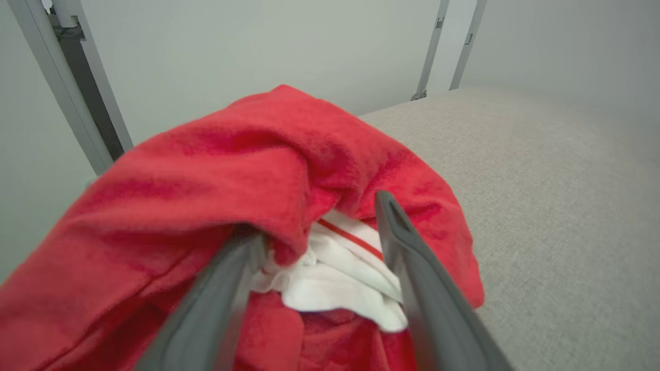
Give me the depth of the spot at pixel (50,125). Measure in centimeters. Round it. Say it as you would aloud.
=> thirty-seven centimetres
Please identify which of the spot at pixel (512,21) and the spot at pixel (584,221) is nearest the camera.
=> the spot at pixel (584,221)
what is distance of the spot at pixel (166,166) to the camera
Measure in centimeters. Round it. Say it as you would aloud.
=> nine centimetres
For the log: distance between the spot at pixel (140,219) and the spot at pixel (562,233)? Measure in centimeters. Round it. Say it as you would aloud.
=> thirty-two centimetres
